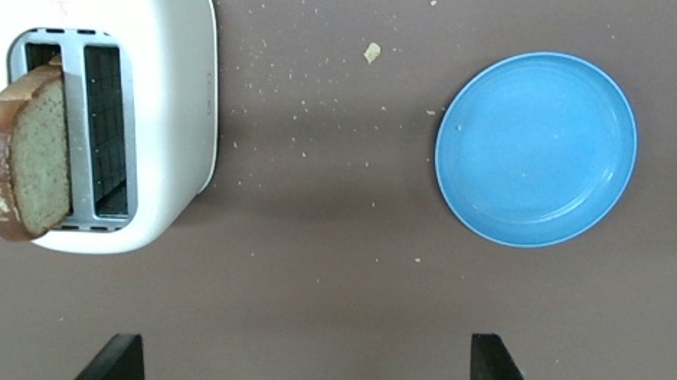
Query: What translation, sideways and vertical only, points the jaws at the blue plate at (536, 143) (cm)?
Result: 20.2 cm right, 2.0 cm up
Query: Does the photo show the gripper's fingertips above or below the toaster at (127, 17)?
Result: below
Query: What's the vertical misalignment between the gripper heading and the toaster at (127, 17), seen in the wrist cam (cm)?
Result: 12.3 cm up
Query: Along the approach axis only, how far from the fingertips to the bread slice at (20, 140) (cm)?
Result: about 18.4 cm
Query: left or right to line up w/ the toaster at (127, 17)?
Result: left
